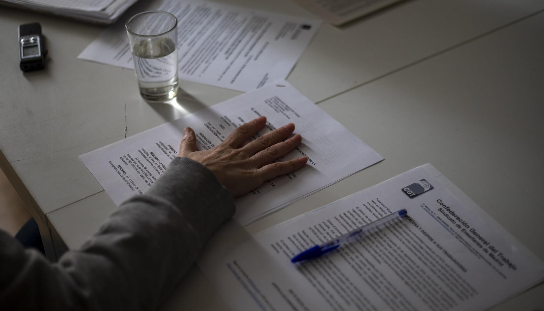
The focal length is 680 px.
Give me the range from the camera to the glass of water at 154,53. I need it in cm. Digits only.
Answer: 86.0
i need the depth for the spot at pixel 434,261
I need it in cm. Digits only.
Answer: 69.8
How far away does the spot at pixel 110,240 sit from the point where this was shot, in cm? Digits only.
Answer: 65.6
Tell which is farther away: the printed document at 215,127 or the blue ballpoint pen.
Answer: printed document
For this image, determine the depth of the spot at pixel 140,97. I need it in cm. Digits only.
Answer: 89.6
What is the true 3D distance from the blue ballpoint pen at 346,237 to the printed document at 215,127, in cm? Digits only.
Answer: 23.5
